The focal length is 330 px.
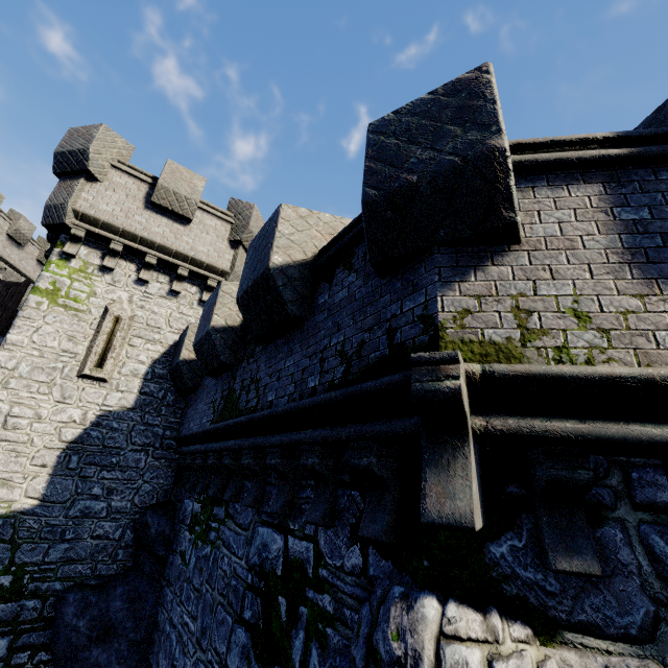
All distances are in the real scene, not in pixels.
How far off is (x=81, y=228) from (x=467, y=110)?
11176mm

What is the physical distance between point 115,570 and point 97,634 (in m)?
1.21

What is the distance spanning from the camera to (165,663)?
21.7ft

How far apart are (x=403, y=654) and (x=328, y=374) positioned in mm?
2438

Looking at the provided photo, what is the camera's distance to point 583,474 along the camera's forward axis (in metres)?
2.42

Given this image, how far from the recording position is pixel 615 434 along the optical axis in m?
2.29

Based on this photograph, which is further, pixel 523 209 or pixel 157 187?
pixel 157 187

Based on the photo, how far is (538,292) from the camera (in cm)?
272

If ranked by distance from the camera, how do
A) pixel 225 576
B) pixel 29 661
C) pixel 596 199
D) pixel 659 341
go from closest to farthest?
1. pixel 659 341
2. pixel 596 199
3. pixel 225 576
4. pixel 29 661

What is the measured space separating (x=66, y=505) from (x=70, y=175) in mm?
9495

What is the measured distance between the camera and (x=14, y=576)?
24.5ft

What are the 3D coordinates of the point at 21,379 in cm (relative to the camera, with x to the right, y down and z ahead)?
(-796, 116, 850)

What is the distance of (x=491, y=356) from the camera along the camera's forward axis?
2.56 m

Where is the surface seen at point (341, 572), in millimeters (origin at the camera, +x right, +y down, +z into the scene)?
(81, 2478, 3471)

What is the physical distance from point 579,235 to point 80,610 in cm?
1179

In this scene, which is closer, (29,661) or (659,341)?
(659,341)

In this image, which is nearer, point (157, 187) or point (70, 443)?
point (70, 443)

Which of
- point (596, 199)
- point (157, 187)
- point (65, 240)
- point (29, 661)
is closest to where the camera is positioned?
point (596, 199)

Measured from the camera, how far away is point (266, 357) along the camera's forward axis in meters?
5.78

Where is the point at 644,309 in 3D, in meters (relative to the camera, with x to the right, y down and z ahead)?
(2.35, -0.19, 2.53)

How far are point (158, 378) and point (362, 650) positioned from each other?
31.8 ft

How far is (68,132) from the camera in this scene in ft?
35.3

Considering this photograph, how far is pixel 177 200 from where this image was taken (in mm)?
11453
